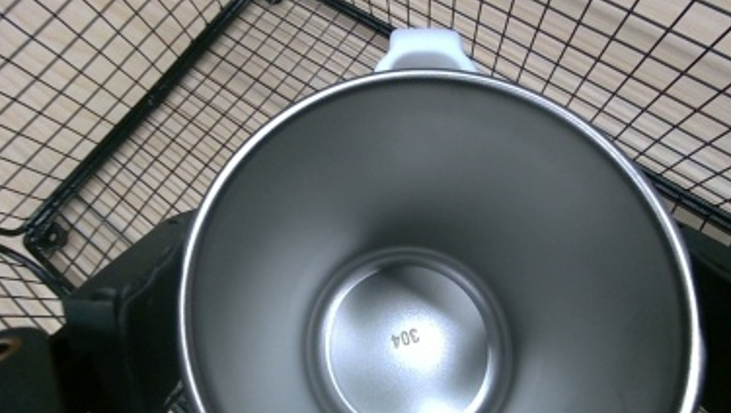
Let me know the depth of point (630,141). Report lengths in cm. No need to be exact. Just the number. 20
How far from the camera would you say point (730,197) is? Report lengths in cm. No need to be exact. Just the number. 18
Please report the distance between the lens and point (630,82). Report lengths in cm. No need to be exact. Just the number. 20
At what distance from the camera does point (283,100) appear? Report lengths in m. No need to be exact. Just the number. 0.23
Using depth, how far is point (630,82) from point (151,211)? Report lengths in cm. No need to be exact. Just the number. 25
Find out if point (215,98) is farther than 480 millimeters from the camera no
